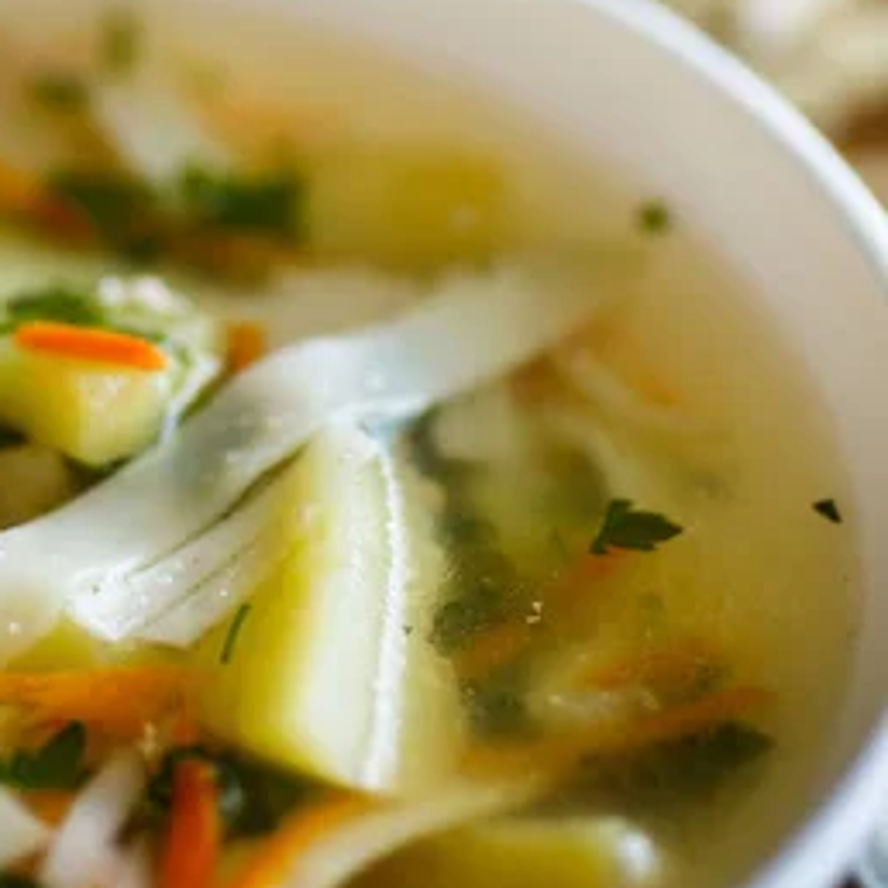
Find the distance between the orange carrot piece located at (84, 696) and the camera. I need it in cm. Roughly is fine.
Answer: Approx. 27 centimetres.
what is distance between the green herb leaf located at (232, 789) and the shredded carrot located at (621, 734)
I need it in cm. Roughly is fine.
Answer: Approx. 3 centimetres.
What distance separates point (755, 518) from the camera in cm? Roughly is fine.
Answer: Approx. 29 centimetres.
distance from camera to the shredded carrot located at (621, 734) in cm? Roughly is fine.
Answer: Approx. 27 centimetres.
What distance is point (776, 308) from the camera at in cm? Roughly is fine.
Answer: Approx. 30 centimetres.
